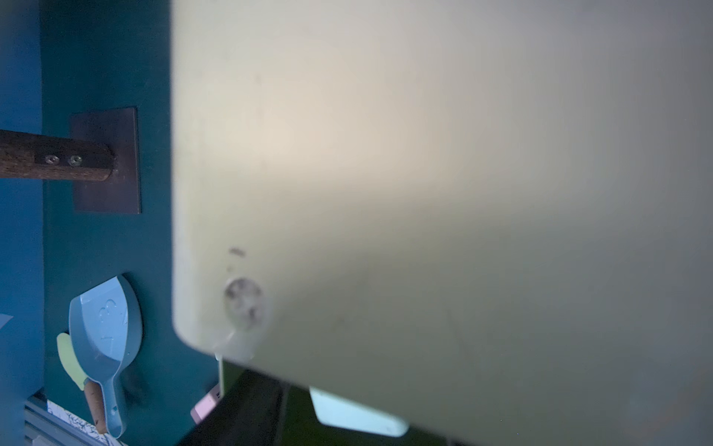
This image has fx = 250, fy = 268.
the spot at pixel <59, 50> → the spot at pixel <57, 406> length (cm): 57
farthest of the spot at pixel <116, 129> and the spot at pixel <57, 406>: spot at pixel <57, 406>
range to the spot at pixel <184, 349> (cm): 36
